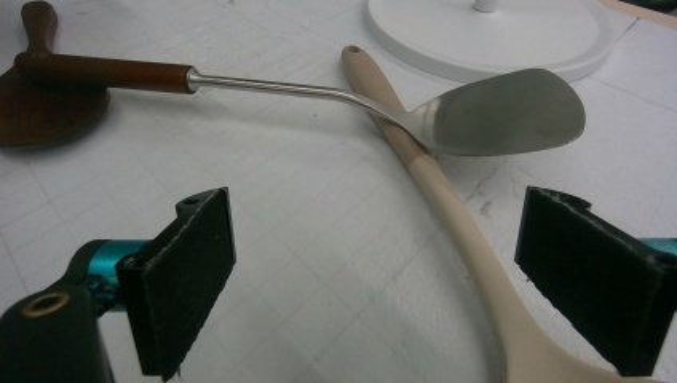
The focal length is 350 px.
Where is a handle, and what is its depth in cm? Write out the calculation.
Location: (43, 67)
Opposite edges: (103, 87), (105, 60)
Size in the image = √((105 - 103)² + (87 - 60)²) = 27 px
Real size ≈ 1.7 cm
Distance from the camera = focal length × real size / size in the image = 350 × 1.7 / 27 = 22.0 cm
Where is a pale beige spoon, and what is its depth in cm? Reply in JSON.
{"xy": [538, 363], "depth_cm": 12.4}
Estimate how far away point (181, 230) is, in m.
0.072
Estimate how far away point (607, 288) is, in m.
0.068
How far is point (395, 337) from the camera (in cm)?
14.0
